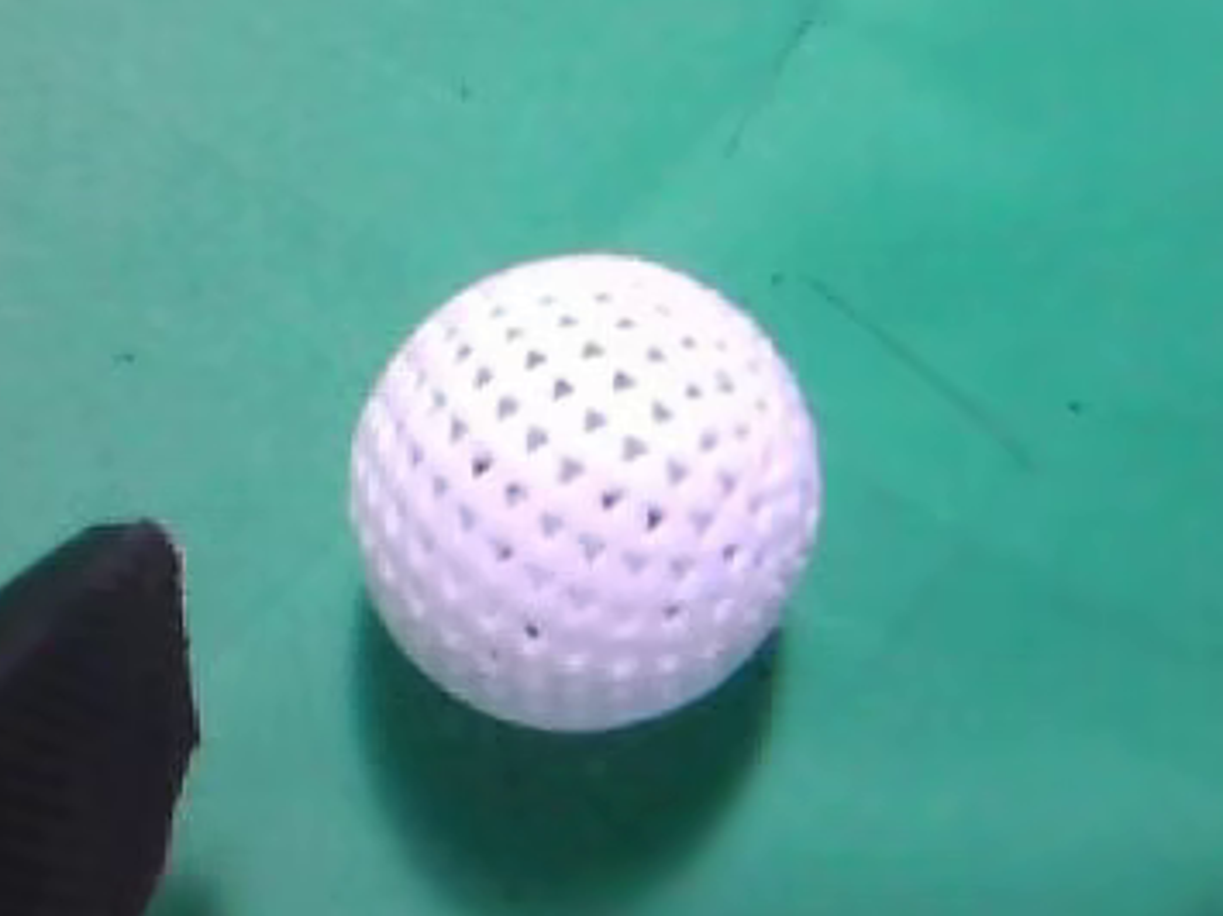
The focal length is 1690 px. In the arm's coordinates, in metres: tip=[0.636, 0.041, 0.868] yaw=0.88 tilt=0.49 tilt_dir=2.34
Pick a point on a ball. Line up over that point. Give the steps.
Ball: pixel (583, 487)
Where the gripper would land: (792, 634)
Error right in the picture ≈ -0.016 m
Error up in the picture ≈ 0.011 m
Picture right, in the arm's axes = (cos(yaw), sin(yaw)) = (cos(0.88), sin(0.88)) = (0.637, 0.771)
Picture up, in the arm's axes = (-sin(yaw), cos(yaw)) = (-0.771, 0.637)
Move = error right * picture right + error up * picture up = -0.016 * (0.637, 0.771) + 0.011 * (-0.771, 0.637) = (-0.019, -0.005) m
New position = tip + move = (0.636, 0.041) + (-0.019, -0.005) = (0.617, 0.036) m
Length of the move = sqrt((-0.019)^2 + (-0.005)^2) = 0.01965 m
Lined up already (within 0.02 m)? 0.01965 < 0.02, so yes
